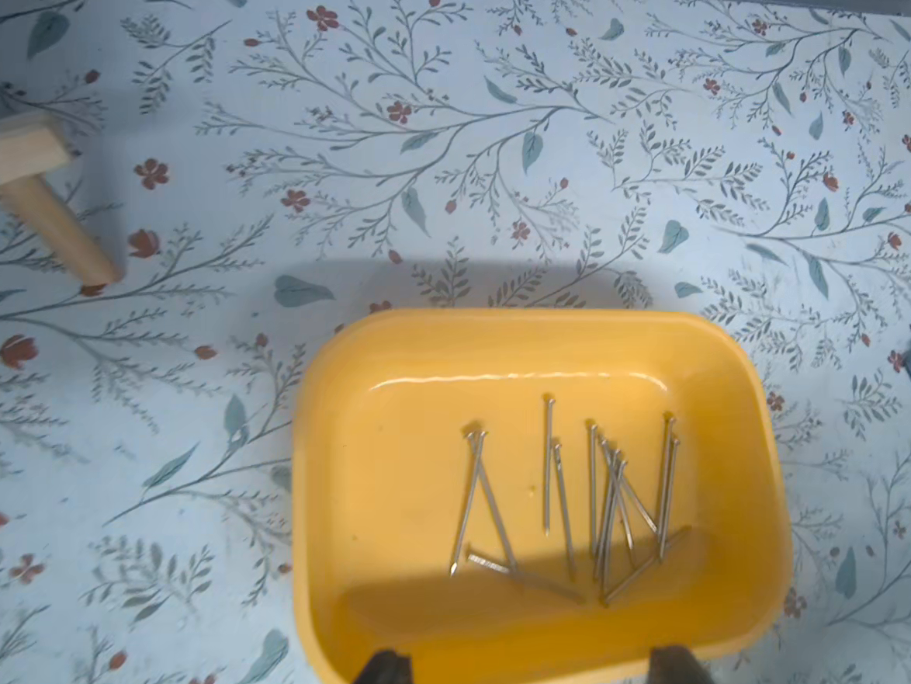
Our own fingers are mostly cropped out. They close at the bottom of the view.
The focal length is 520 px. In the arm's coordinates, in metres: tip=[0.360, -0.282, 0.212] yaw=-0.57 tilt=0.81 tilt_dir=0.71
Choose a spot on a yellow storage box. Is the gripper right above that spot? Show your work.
Yellow storage box: pixel (344, 439)
Going straight down, the gripper lands at: (417, 592)
Gap right in the picture ≈ -0.043 m
Gap up in the picture ≈ 0.074 m
Picture right, in the arm's axes = (cos(yaw), sin(yaw)) = (cos(-0.57), sin(-0.57)) = (0.842, -0.540)
Picture up, in the arm's axes = (-sin(yaw), cos(yaw)) = (0.540, 0.842)
Move = gap right * picture right + gap up * picture up = -0.043 * (0.842, -0.540) + 0.074 * (0.540, 0.842) = (0.004, 0.086) m
Goal = tip + move = (0.360, -0.282) + (0.004, 0.086) = (0.364, -0.196) m
Length of the move = sqrt(0.004^2 + 0.086^2) = 0.086 m
Lined up (within 0.02 m)? 0.086 >= 0.02, so no
